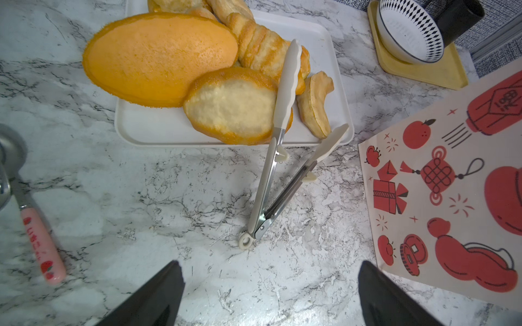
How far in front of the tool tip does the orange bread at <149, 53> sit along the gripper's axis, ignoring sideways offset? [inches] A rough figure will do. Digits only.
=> 7
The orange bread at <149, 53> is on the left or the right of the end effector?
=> left
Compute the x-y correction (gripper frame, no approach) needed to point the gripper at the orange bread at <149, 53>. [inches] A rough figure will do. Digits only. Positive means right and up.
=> (-5, 4)
